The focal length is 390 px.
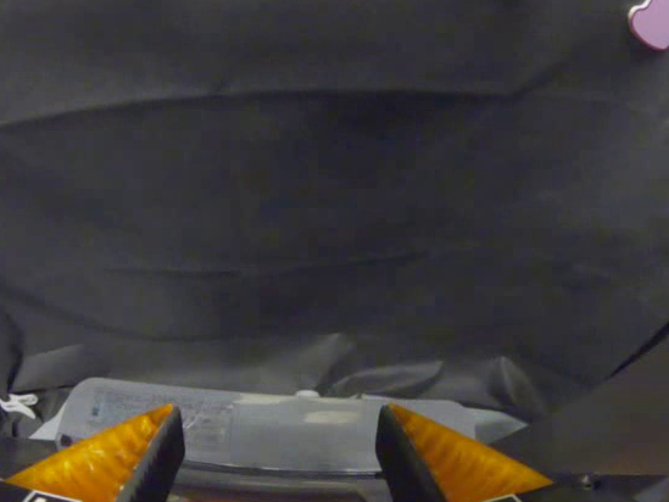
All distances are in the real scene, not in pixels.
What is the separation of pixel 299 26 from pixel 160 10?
0.405 feet

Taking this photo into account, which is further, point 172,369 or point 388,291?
point 172,369

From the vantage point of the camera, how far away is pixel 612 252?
0.612 metres

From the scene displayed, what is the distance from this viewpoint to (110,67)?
0.285 metres

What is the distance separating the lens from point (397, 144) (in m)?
0.415

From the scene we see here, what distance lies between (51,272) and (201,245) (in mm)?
295

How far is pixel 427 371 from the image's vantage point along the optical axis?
982 millimetres

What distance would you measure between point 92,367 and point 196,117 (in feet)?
2.818

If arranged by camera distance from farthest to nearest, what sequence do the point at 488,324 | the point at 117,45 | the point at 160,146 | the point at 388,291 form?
the point at 488,324
the point at 388,291
the point at 160,146
the point at 117,45

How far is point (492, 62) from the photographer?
1.089 feet

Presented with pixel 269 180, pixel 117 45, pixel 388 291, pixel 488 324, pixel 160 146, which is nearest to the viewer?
pixel 117 45

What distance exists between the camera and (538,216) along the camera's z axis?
21.44 inches

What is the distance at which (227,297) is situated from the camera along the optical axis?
655mm

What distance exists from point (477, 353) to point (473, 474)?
92.2cm

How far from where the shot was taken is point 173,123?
35.6 centimetres

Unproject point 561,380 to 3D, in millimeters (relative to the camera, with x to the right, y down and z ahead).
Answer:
(627, 390, 876)

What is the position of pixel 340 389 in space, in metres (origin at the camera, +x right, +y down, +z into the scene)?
(0.023, 0.420, 0.987)

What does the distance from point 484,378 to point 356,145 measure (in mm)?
851

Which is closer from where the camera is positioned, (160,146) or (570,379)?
(160,146)

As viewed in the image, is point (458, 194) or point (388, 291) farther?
point (388, 291)

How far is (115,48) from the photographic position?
0.883ft

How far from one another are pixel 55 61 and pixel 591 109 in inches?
23.88

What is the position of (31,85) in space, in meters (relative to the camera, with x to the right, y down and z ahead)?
(-0.302, -0.201, 0.274)
